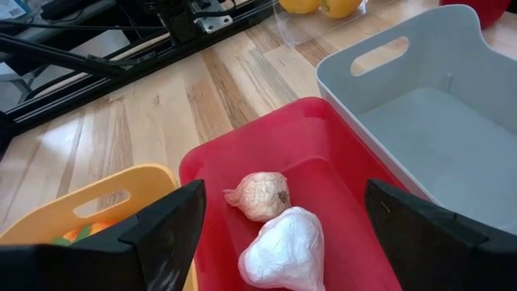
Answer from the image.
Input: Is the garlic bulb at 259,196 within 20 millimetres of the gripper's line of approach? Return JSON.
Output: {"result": false}
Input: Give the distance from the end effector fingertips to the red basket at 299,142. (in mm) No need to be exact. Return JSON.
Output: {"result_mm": 133}
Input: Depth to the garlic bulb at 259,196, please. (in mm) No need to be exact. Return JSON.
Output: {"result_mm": 199}
